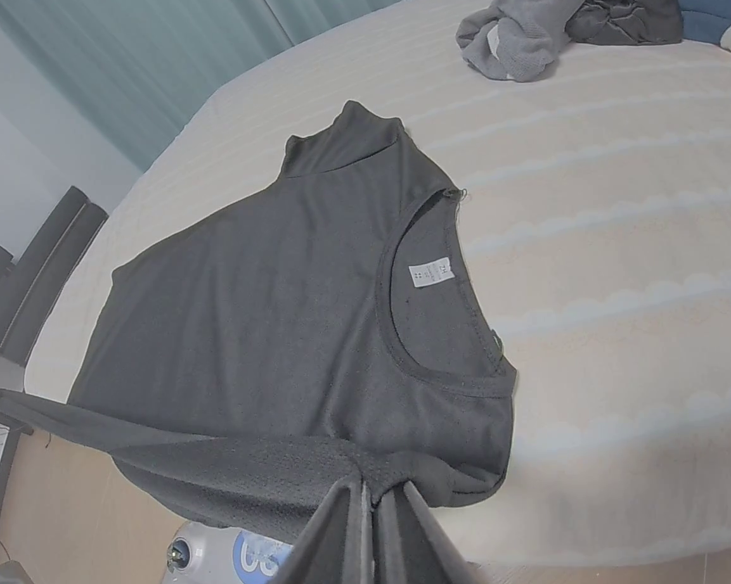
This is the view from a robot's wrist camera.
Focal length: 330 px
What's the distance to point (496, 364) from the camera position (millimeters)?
192 mm, roughly.
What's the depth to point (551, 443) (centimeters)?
Close to 15.8 cm.
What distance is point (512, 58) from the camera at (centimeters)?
34.0 cm, roughly.
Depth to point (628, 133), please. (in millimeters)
Somewhere near 244 mm.
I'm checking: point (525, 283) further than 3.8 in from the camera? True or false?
true
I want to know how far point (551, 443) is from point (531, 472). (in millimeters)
Around 20 mm.
